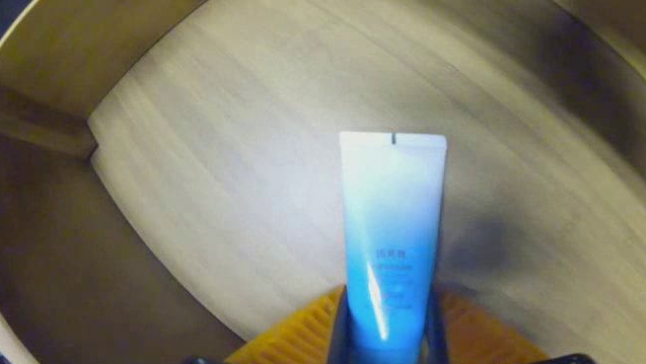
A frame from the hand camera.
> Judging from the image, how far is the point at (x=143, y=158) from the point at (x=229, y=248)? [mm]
I get 96 mm.
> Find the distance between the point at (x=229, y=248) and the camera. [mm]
Somewhere near 181 mm.
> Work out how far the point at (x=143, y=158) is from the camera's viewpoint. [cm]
I'd estimate 20.2 cm.
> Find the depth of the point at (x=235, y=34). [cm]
Around 19.3 cm.
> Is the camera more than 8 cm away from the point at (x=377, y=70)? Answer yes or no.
yes
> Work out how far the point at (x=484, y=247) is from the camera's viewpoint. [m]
About 0.152 m from the camera.
